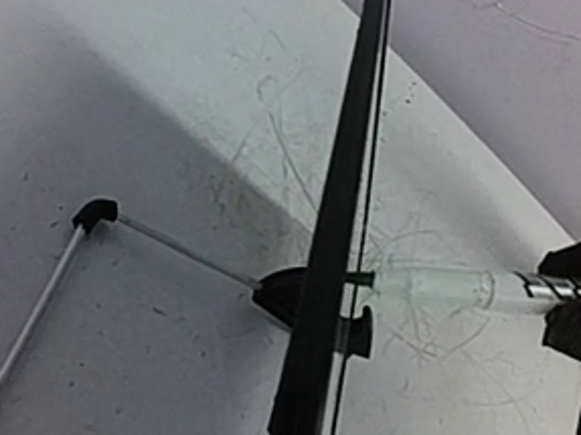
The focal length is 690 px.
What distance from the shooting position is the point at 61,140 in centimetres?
36.3

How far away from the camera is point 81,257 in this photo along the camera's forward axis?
1.068 feet

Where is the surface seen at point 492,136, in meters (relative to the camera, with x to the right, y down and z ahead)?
(0.228, -0.089, 0.749)

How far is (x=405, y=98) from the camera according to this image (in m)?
0.670

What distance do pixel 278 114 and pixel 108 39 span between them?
14.0 centimetres

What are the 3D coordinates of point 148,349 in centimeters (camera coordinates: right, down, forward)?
(-6.7, 6.3, 31.8)

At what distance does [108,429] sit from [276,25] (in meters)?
0.424

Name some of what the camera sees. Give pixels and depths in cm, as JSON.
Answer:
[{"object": "board", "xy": [345, 187], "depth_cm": 11.4}, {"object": "marker", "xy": [456, 290], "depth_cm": 16.0}]

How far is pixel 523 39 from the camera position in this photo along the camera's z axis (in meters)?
0.698

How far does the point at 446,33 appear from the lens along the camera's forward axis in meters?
0.735

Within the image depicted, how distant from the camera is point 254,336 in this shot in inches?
14.27

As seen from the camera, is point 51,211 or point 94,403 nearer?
point 94,403

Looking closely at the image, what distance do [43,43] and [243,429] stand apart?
0.260 meters

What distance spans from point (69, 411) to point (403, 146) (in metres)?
0.409

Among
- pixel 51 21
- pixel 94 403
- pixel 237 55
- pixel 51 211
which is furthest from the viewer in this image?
pixel 237 55

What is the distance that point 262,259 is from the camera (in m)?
0.403

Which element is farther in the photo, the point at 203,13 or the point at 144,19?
the point at 203,13

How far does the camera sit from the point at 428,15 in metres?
0.739
